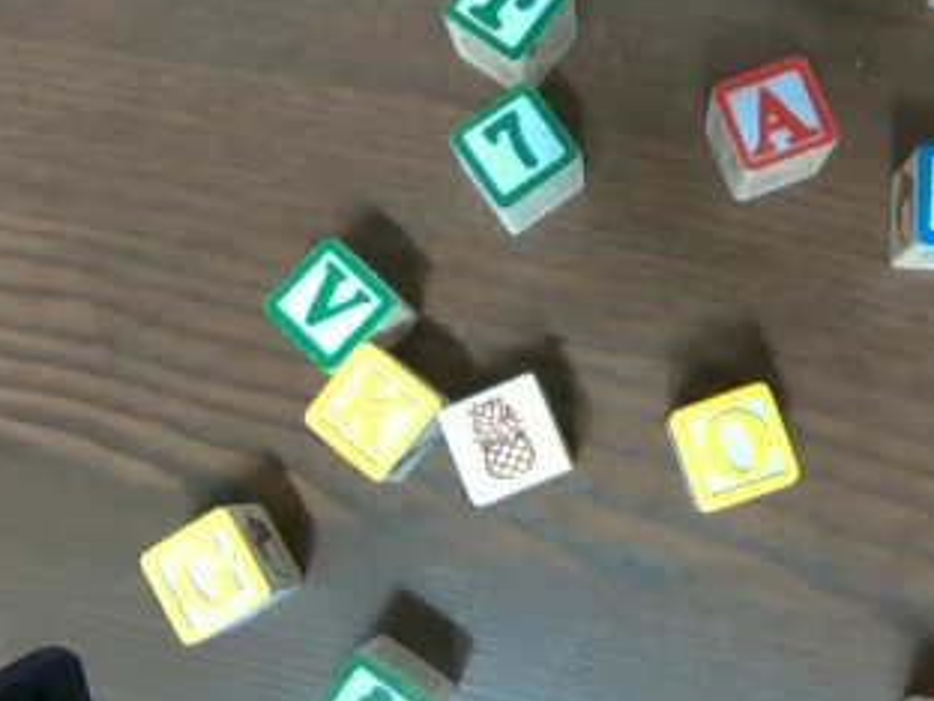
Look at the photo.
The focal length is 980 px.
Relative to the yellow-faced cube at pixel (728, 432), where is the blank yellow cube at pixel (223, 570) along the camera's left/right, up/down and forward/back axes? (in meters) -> 0.145 left, 0.040 down, 0.006 forward
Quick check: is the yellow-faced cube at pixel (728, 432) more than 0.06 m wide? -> no
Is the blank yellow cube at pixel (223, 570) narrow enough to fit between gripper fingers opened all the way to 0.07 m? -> yes
